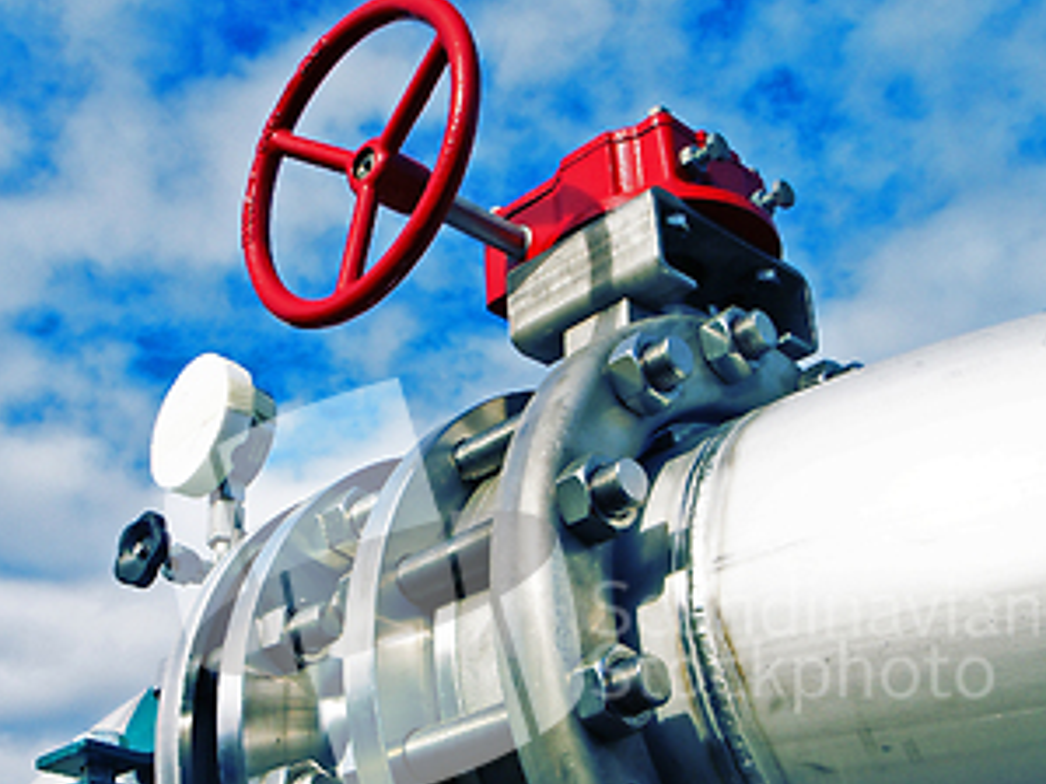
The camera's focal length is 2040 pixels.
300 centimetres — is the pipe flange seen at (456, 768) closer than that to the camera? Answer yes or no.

yes

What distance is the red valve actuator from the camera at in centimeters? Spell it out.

one hundred fifty-three centimetres

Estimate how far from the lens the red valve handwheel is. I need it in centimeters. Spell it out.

one hundred fifty-four centimetres

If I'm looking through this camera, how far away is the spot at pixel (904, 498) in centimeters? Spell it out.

one hundred twenty-one centimetres

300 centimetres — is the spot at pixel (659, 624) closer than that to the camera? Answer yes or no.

yes

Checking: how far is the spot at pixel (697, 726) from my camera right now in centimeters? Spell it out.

one hundred twenty-seven centimetres

